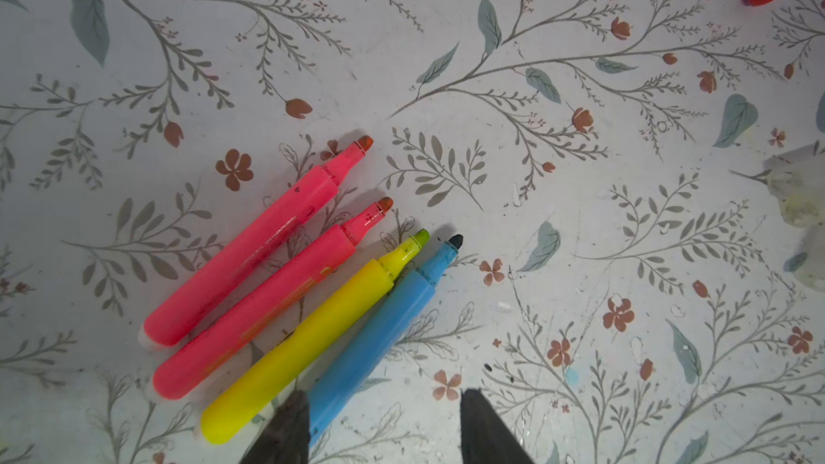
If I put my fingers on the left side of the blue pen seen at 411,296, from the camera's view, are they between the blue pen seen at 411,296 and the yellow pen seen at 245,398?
yes

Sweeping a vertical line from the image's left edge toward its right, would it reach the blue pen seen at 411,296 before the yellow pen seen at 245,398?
no

